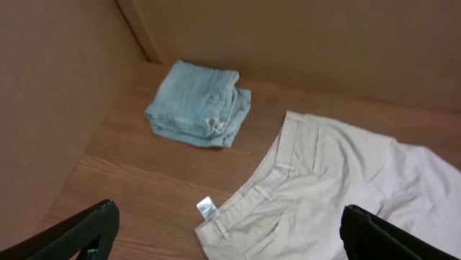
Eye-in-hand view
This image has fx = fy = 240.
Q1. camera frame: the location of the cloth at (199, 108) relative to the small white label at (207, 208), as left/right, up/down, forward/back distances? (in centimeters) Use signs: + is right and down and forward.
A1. [-3.3, -25.1, +9.9]

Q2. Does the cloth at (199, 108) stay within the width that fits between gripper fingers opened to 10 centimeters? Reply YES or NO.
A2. NO

